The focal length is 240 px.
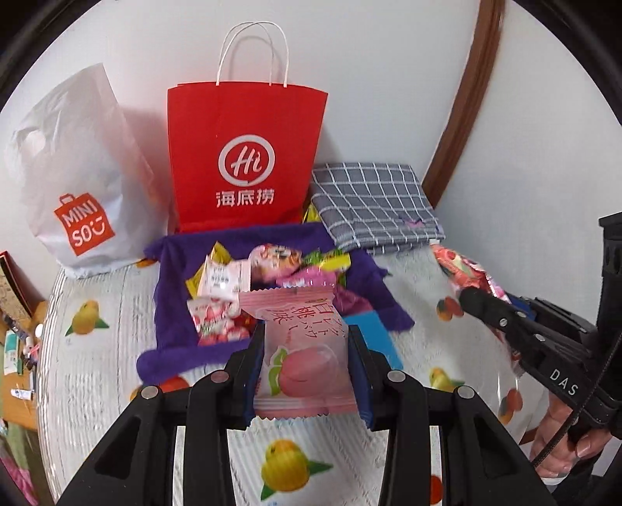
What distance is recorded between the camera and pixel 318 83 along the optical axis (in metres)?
0.358

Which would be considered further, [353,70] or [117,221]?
[353,70]

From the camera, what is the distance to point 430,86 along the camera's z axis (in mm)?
414

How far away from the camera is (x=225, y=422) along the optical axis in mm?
63

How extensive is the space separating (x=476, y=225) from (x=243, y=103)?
669mm

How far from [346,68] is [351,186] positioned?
0.882 ft

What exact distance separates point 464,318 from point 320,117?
1.465ft

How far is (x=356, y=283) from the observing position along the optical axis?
1.286 ft

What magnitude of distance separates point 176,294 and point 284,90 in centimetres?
32.3

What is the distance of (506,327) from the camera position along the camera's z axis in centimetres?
10.8

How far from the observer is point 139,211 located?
0.941 ft

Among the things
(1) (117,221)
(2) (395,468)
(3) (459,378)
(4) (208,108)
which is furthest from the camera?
(3) (459,378)

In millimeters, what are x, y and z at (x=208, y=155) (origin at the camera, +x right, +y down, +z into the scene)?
(-138, -162, 291)

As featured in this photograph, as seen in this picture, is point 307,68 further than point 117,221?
Yes

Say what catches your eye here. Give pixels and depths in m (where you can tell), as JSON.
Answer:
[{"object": "orange logo", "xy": [85, 224]}, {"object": "folded grey checked cloth", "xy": [373, 206], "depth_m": 0.493}, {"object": "rumpled purple towel", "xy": [170, 295], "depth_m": 0.293}, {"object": "pink peach-print snack packet", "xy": [305, 350], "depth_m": 0.098}]

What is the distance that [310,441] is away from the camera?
8.73 inches

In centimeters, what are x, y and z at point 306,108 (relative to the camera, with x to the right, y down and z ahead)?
(0.1, -23.5, 29.0)

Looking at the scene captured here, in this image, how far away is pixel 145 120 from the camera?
0.925 ft
